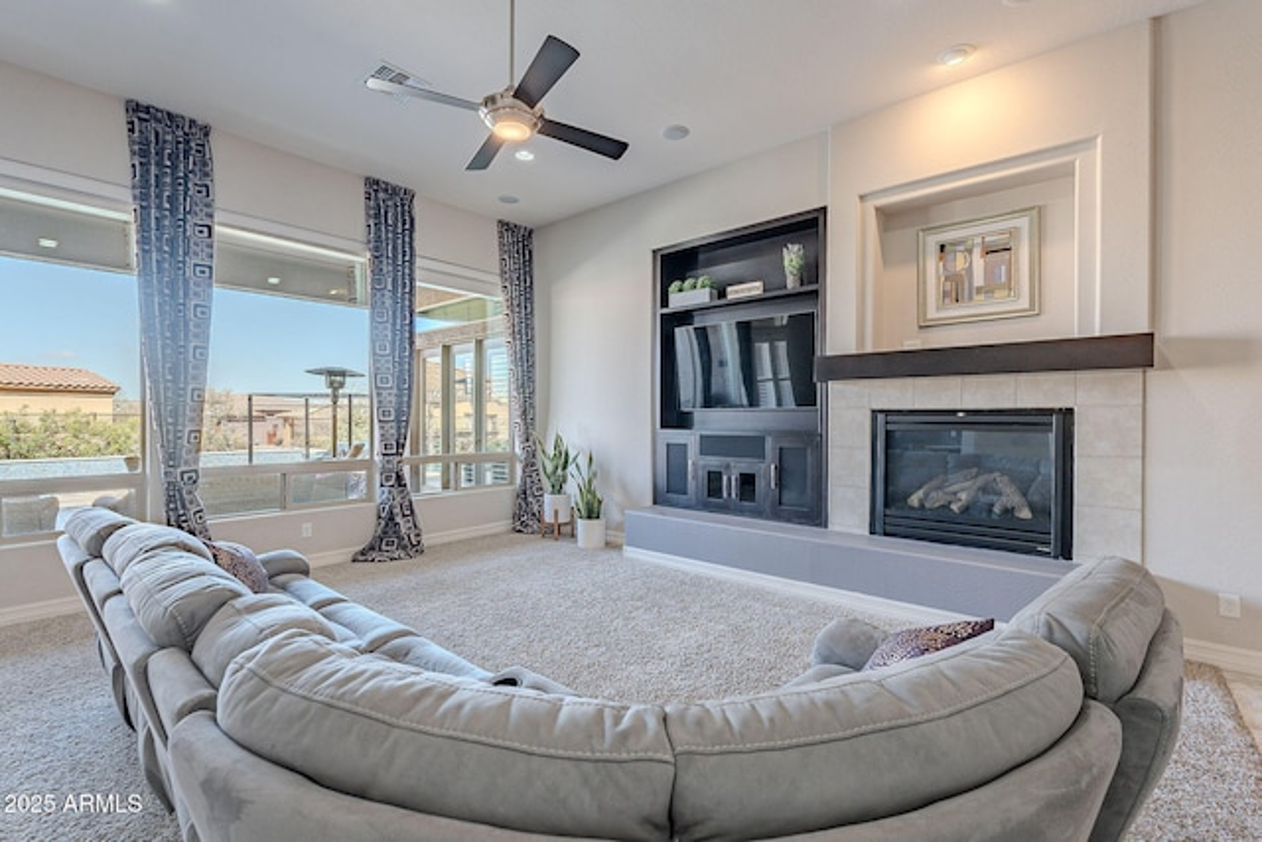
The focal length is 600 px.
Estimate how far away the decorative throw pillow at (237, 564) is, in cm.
230.7
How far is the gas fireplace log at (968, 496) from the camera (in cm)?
377.0
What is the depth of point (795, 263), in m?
4.488
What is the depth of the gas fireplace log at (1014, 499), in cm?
360.5
